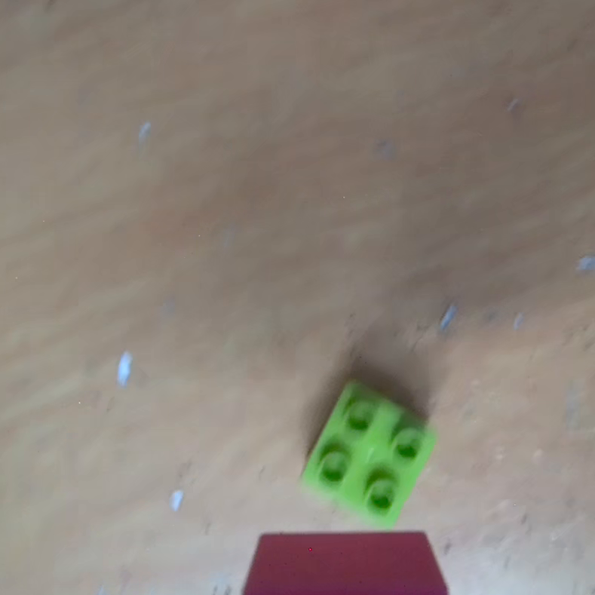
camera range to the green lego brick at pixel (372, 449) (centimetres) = 15.3
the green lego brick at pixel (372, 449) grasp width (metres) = 0.031
